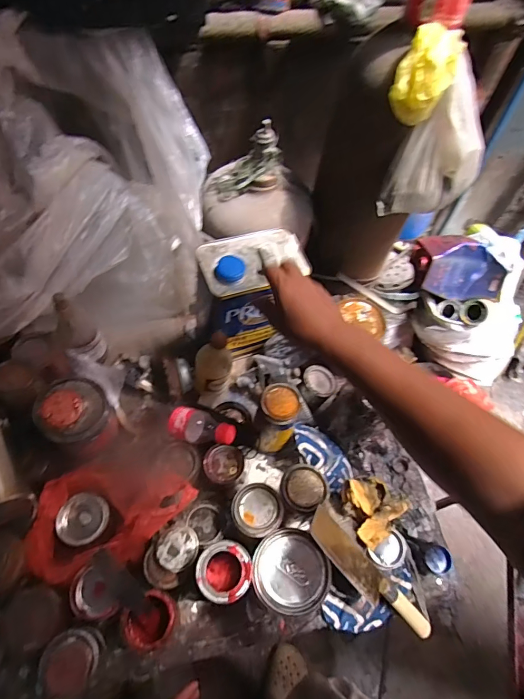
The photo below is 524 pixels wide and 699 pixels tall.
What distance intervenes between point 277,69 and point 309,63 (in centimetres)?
7.3

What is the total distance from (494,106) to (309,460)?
3.708 feet

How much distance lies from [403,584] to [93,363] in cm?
64.3

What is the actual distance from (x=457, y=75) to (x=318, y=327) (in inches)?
19.94

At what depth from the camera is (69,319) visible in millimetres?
687

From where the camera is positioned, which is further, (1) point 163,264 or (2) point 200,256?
(1) point 163,264

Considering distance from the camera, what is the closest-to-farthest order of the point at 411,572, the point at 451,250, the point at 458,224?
the point at 411,572
the point at 451,250
the point at 458,224

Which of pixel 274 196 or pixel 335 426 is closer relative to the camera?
pixel 335 426

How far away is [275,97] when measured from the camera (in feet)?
3.234

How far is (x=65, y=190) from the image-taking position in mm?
734

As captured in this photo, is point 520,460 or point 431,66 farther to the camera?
point 431,66

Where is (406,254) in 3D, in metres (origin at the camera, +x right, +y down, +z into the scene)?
(0.447, -0.294, 1.272)

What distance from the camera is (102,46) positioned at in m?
0.753

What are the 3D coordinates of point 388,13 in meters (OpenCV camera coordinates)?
(0.262, -0.698, 0.855)

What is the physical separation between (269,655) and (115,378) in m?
0.956

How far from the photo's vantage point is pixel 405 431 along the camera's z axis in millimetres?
405

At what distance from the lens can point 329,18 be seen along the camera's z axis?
85.7 centimetres

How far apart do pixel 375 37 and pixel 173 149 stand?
1.321 ft

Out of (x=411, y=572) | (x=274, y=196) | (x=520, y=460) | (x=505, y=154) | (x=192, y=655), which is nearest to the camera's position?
(x=520, y=460)

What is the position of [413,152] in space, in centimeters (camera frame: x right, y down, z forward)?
(26.0, -34.0, 71.0)

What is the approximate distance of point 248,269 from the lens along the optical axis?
2.121 feet

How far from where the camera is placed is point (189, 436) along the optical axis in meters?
0.683

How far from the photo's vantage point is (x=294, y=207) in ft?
2.914
